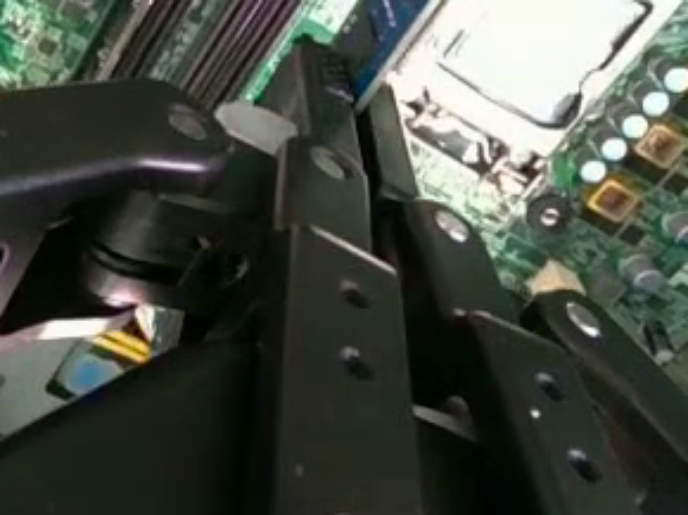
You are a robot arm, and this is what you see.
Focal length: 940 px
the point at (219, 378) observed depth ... 0.088 m
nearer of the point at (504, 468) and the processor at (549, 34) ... the point at (504, 468)
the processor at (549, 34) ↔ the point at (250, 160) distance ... 0.112 m
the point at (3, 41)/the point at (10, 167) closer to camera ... the point at (10, 167)
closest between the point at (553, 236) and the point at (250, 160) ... the point at (250, 160)
